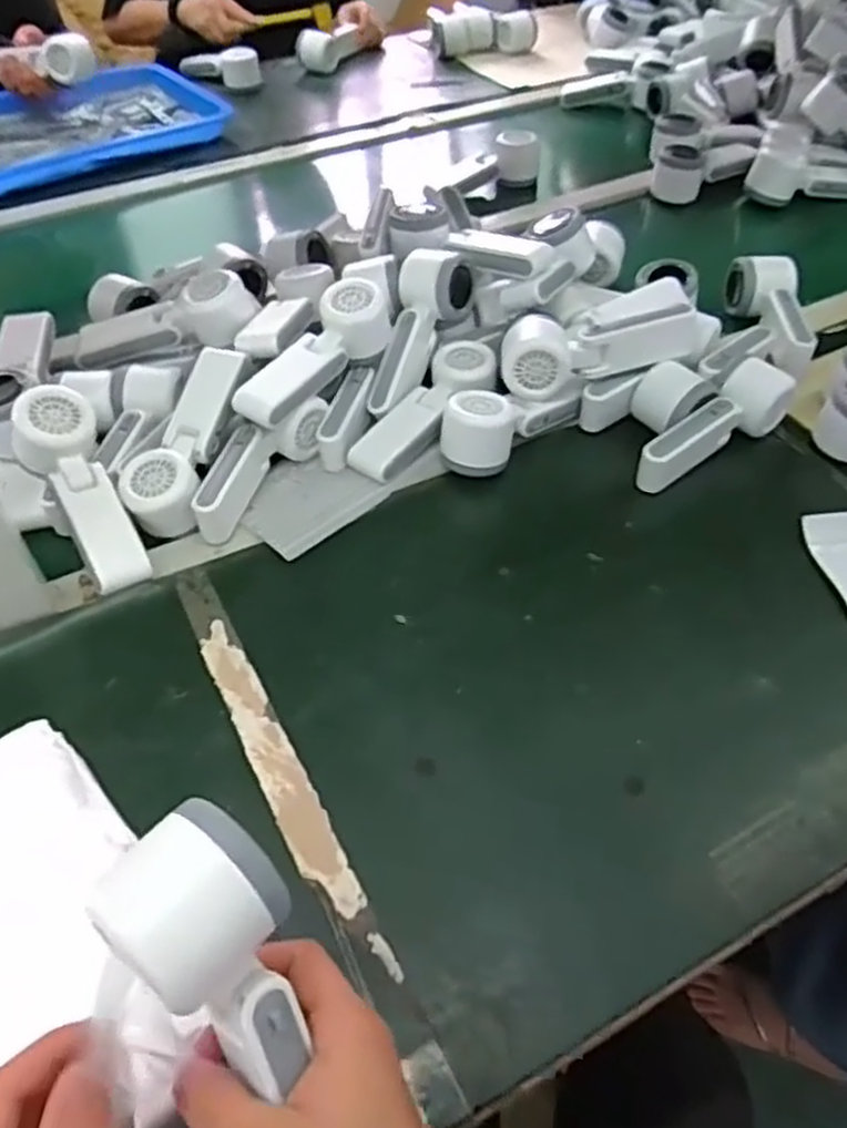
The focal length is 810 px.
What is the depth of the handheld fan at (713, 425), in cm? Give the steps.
Endpoints: (644, 492), (786, 372)
True span ≈ 15.5 cm
Span in the image = √((786 - 644)² + (492 - 372)²) = 186 px
Distance from the camera = focal length × true span / span in the image = 810 × 15.5 / 186 = 67.5 cm
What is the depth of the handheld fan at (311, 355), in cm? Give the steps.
Endpoints: (381, 289), (260, 426)
True span ≈ 15.3 cm
Span in the image = √((381 - 260)² + (426 - 289)²) = 183 px
Distance from the camera = focal length × true span / span in the image = 810 × 15.3 / 183 = 67.7 cm
